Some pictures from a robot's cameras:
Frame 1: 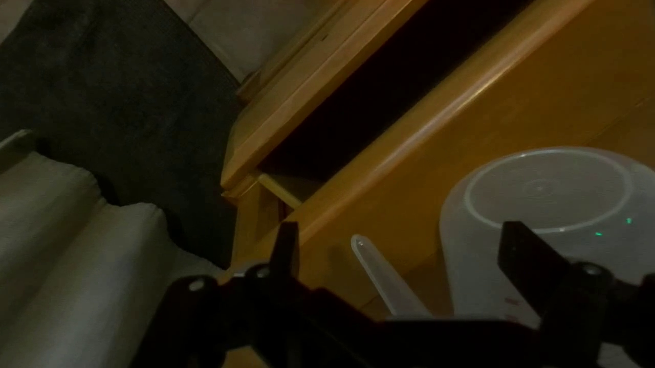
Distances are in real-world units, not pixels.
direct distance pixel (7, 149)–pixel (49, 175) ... 106mm
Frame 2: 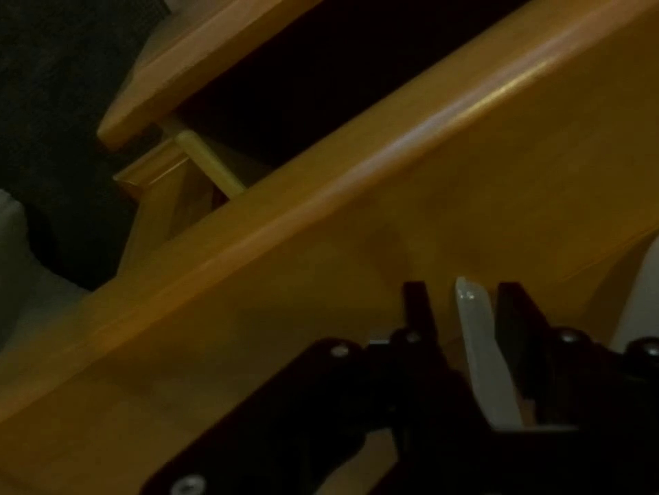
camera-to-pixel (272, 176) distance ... 178mm
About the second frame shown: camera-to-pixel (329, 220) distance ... 158mm
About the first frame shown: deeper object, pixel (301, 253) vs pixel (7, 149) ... Pixel (7, 149)
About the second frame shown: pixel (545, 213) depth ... 164mm
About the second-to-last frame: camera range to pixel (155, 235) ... 1047mm
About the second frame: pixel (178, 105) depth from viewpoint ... 251mm
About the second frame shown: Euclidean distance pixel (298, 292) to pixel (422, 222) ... 48mm
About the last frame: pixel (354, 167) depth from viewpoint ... 156mm
